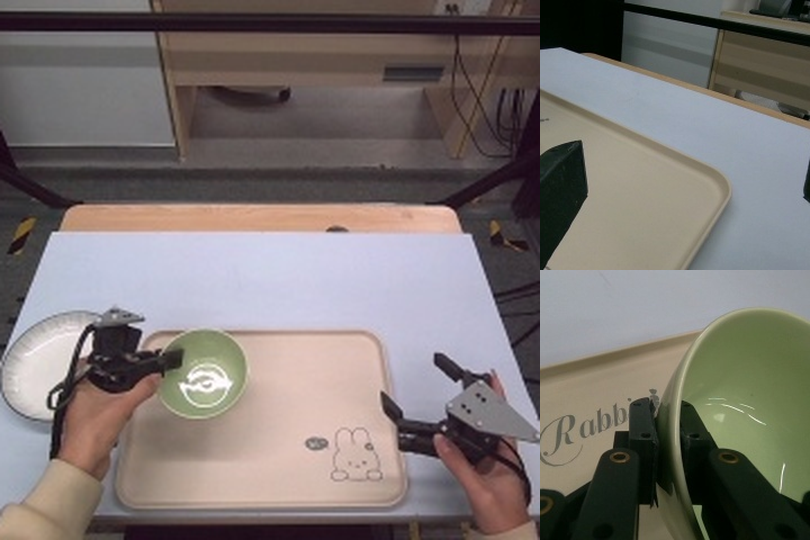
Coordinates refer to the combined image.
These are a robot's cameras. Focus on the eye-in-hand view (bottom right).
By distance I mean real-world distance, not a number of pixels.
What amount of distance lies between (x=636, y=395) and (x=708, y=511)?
0.134m

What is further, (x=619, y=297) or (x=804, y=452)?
(x=619, y=297)

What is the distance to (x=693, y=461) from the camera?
0.075 metres

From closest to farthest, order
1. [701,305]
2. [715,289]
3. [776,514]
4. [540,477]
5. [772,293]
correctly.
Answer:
[776,514]
[540,477]
[701,305]
[715,289]
[772,293]

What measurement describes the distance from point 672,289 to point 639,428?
0.813 feet

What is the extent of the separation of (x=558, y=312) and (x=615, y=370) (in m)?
0.077

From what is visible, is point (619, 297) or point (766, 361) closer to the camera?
point (766, 361)

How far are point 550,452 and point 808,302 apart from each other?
1.393ft

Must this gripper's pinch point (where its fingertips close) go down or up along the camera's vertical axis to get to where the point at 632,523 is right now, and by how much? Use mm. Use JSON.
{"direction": "down", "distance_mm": 16}

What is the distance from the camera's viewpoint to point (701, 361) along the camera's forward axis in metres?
0.113

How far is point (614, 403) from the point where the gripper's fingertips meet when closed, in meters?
0.079

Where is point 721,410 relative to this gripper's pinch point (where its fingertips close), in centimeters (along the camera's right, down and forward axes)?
(3.6, -0.5, 3.8)

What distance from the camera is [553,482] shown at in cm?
13.9

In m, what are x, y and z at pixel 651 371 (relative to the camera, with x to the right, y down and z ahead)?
(-0.021, -0.029, 0.212)

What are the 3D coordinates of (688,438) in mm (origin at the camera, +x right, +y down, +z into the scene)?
(4, 10, 74)

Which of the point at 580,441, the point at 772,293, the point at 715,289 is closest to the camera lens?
the point at 580,441

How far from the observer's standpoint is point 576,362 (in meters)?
0.174

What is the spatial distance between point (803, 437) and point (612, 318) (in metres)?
0.182

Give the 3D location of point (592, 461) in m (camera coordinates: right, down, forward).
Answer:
(-0.055, 0.038, 0.156)

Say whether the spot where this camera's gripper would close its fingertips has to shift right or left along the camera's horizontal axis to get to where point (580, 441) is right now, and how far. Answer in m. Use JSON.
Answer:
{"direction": "left", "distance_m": 0.055}

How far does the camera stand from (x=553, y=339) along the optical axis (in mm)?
187

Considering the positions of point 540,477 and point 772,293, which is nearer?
point 540,477

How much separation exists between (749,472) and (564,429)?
13.0 cm

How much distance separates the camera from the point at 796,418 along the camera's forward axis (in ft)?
0.443

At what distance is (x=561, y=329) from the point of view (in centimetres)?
19.5

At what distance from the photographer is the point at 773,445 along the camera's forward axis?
0.472 ft

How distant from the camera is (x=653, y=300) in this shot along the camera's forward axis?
26.2 centimetres
